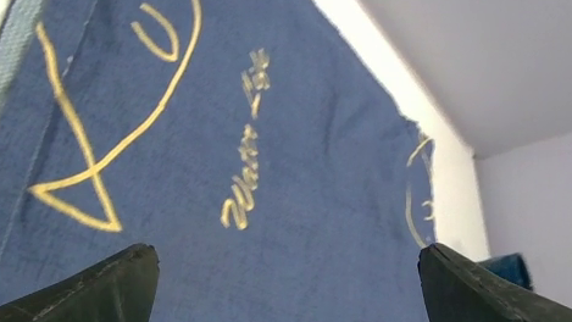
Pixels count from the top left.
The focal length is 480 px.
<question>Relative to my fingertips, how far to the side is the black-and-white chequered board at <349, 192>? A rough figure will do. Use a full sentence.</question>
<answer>I don't see any black-and-white chequered board in this image.</answer>
<question>How far does the hand need to go straight ahead to be even with the cloth at <255, 299>? A rough figure will do. Use a full sentence.</question>
<answer>Only counting the approach direction, the cloth at <255, 299> is forward of the fingertip plane by 64 millimetres.</answer>
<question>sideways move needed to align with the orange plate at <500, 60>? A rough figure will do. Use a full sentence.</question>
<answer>No orange plate in view, so I can't say.</answer>
